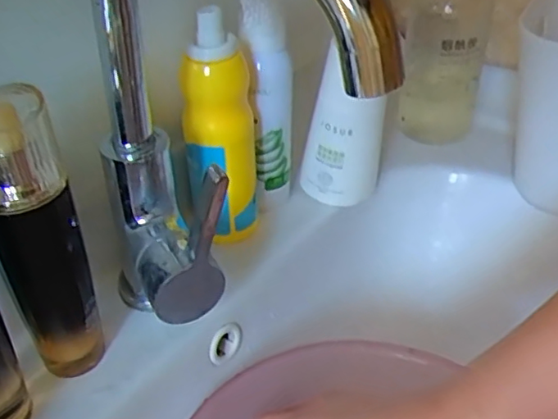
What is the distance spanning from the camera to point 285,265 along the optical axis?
440mm

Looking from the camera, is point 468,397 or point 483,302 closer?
point 468,397

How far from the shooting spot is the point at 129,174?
12.81 inches

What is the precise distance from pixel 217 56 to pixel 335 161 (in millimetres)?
138

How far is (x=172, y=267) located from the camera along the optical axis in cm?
32.0

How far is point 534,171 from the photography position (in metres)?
0.459

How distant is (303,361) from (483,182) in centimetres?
22.8

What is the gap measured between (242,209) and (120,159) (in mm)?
129

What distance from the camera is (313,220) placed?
0.467m

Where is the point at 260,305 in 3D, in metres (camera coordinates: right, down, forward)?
(-0.013, 0.069, 0.425)

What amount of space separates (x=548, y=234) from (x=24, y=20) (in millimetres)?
434

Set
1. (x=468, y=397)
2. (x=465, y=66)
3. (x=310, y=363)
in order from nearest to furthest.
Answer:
1. (x=468, y=397)
2. (x=310, y=363)
3. (x=465, y=66)

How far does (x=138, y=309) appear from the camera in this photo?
388 millimetres

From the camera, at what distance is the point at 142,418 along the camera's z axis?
0.348m

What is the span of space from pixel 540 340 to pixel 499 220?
0.223 m

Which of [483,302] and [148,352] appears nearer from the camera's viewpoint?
[148,352]

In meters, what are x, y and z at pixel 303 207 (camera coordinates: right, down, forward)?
(0.020, -0.002, 0.482)

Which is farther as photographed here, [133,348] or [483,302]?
[483,302]

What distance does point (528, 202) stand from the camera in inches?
19.41

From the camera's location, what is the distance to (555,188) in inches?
17.97

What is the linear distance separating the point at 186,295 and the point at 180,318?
0.018 metres

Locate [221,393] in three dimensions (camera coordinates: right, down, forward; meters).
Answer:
(-0.037, 0.120, 0.382)

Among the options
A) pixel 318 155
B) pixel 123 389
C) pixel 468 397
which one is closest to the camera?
pixel 468 397
